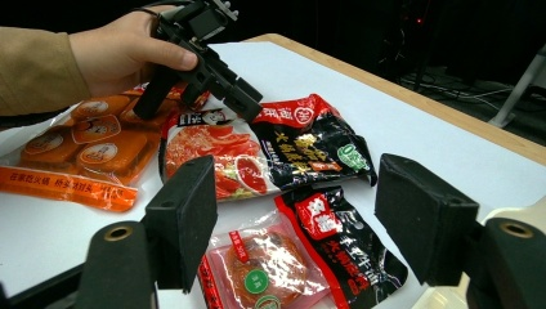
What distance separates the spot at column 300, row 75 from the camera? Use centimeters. Estimated at 47.4 cm.
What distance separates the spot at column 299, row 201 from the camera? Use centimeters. Estimated at 26.2 cm.
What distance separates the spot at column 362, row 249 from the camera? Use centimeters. Estimated at 23.3 cm.
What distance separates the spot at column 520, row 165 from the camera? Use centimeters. Estimated at 31.2 cm.
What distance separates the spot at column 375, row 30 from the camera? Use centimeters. Estimated at 152.9 cm.
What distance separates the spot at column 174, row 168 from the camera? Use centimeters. Estimated at 27.6 cm.
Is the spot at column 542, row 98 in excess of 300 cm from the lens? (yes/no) no
